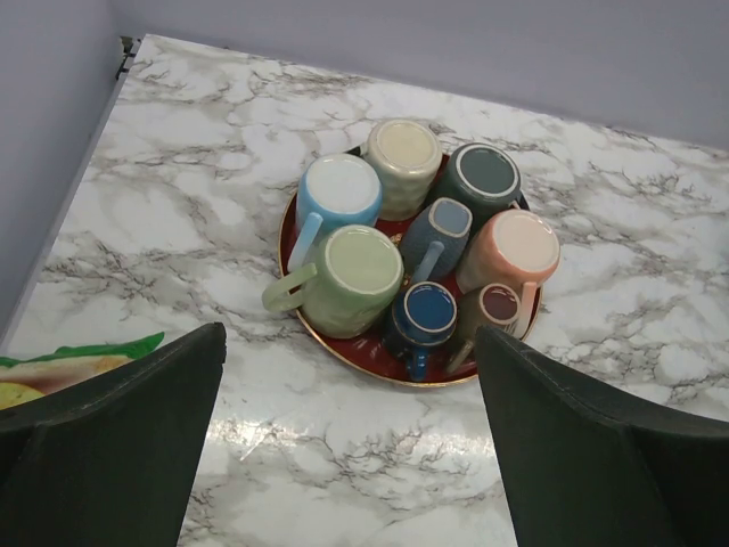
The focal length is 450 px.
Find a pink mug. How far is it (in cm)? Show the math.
Pixel: (513, 251)
Edges: (468, 248), (542, 283)
Size in pixels = sqrt((542 - 468)**2 + (283 - 248)**2) = 82 px
True size ~ 8.2 cm
Depth = focal length * true size / size in pixels = 450 * 8.2 / 82 = 45.0 cm
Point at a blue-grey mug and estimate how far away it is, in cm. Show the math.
Pixel: (422, 318)
Edges: (390, 309), (443, 343)
Size in pixels = sqrt((443 - 390)**2 + (343 - 309)**2) = 63 px
True size ~ 5.7 cm
Depth = focal length * true size / size in pixels = 450 * 5.7 / 63 = 40.7 cm
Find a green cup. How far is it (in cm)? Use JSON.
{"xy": [353, 279], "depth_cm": 38.7}
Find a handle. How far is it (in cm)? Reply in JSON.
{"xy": [277, 299], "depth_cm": 41.7}
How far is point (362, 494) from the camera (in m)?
0.408
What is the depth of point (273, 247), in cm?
49.6
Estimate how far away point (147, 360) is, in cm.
10.9
